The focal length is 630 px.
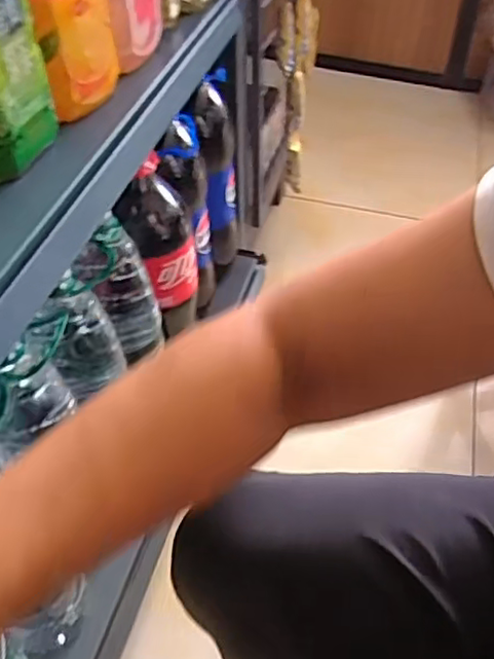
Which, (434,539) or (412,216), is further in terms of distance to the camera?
(412,216)

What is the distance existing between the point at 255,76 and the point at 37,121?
2.048ft

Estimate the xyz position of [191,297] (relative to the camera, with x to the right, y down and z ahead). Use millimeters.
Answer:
(-65, -37, 810)

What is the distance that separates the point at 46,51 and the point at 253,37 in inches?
20.71

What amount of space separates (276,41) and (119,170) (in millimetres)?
512

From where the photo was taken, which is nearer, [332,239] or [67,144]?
[67,144]

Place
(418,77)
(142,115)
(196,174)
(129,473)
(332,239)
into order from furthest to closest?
(418,77) → (332,239) → (196,174) → (142,115) → (129,473)

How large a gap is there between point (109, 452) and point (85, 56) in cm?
43.2

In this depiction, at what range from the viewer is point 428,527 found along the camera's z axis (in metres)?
0.465

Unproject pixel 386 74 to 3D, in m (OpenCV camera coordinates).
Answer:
(0.433, -0.768, 1.975)

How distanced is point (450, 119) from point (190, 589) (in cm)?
171.9

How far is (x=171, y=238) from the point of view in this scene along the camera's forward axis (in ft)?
2.567

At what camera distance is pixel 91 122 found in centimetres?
60.7

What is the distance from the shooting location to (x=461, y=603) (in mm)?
466

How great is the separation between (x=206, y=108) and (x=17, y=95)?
43.6cm

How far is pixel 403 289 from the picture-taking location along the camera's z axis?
27.9 cm

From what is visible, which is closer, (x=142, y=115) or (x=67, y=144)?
(x=67, y=144)

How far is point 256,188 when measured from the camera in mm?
1152

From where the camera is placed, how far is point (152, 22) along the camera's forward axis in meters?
0.668

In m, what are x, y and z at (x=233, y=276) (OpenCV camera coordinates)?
(-0.018, -0.086, 1.090)

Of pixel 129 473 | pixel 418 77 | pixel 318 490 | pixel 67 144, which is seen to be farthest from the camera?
pixel 418 77

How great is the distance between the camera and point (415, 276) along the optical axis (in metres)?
0.278

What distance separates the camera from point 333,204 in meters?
1.526
